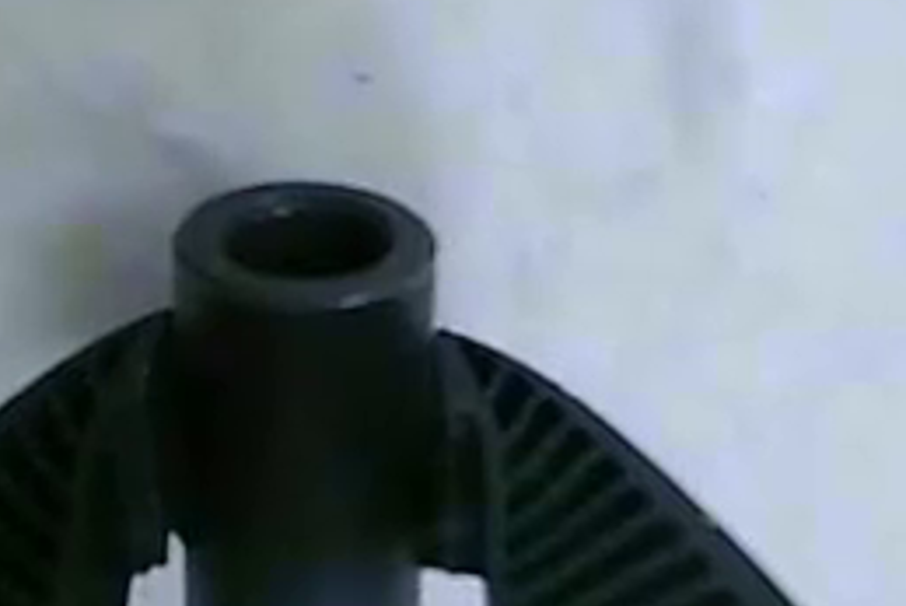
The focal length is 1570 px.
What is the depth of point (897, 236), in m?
0.13
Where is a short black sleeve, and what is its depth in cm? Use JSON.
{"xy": [302, 537], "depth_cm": 11.8}
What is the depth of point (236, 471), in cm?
11.7
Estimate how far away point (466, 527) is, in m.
0.12
